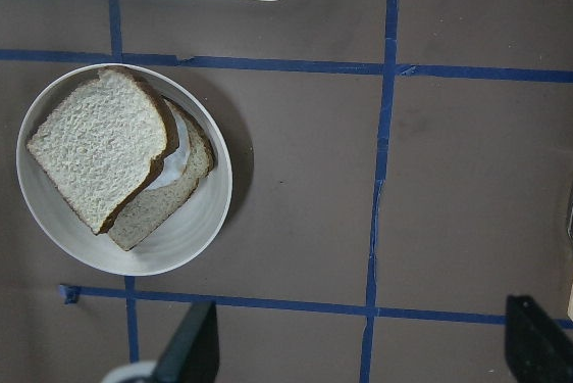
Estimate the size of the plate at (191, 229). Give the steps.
Actual size ≈ 20.0 cm
Opposite edges: (44, 89), (203, 248)
Apparent size = √((203 - 44)² + (248 - 89)²) = 225 px
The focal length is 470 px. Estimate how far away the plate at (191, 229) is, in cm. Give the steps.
Depth = focal length × actual size / apparent size = 470 × 20.0 / 225 = 41.8 cm
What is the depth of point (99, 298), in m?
0.490
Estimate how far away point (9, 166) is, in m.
0.465
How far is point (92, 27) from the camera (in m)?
0.425
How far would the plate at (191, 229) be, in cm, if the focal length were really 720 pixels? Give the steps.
Depth = focal length × actual size / apparent size = 720 × 20.0 / 225 = 64.0 cm
